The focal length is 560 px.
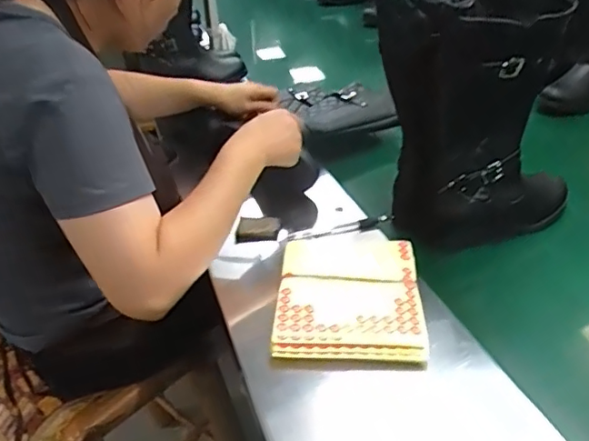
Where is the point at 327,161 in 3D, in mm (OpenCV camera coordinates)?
(62, -110, 1033)

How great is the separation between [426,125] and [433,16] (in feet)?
0.439

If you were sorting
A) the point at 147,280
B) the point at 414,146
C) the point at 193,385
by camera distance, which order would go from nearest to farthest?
the point at 147,280
the point at 414,146
the point at 193,385

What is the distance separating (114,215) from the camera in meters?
0.589

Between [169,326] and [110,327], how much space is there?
8.0 centimetres

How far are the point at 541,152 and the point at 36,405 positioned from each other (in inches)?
40.33

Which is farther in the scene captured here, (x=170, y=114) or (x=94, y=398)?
(x=170, y=114)

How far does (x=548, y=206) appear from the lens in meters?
0.785

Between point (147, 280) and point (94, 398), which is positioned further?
point (94, 398)

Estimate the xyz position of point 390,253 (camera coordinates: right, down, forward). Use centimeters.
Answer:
(11.9, 4.1, 69.1)

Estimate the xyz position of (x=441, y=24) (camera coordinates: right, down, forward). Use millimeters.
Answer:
(177, -237, 668)

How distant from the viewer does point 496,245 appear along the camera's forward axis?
78.6 centimetres

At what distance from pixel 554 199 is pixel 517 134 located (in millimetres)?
122

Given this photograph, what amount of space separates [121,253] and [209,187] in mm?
139

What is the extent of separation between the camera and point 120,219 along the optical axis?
23.32 inches

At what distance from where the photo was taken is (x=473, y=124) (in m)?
0.714

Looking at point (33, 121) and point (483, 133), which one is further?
point (483, 133)

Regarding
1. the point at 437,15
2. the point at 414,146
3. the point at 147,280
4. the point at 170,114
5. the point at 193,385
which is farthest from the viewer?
the point at 193,385

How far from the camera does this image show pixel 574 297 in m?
0.770

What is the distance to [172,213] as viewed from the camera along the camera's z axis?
2.182ft

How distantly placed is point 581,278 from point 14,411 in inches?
34.21

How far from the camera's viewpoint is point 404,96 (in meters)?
0.733

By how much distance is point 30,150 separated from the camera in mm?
584
